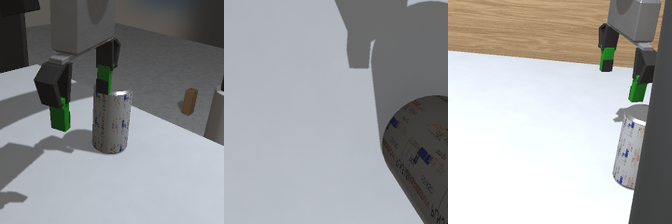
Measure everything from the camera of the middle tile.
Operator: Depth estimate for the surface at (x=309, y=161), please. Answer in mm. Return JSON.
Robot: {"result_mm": 260}
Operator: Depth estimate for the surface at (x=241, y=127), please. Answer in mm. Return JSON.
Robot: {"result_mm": 245}
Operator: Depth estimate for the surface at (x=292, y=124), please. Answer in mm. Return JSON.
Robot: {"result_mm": 250}
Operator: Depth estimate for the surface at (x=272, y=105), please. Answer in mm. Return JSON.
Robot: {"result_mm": 244}
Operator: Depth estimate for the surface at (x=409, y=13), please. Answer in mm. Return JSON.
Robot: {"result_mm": 240}
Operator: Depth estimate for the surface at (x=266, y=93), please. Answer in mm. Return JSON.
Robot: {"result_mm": 241}
